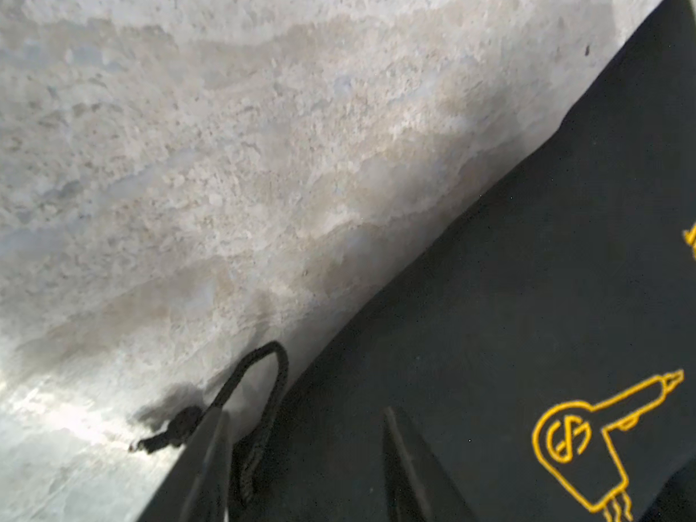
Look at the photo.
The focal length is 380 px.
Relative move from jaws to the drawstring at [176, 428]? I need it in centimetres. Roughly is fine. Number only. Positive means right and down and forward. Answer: [-4, 2, 2]
